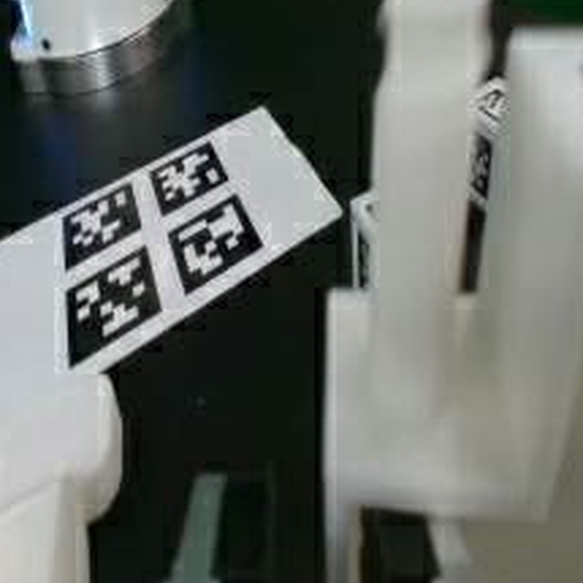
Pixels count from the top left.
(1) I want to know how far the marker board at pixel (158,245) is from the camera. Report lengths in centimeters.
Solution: 26.9
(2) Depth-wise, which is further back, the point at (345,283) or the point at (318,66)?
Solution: point at (318,66)
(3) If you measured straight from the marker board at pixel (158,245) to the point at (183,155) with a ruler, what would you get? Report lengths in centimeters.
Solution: 7.4
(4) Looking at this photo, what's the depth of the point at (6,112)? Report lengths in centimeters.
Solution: 44.0
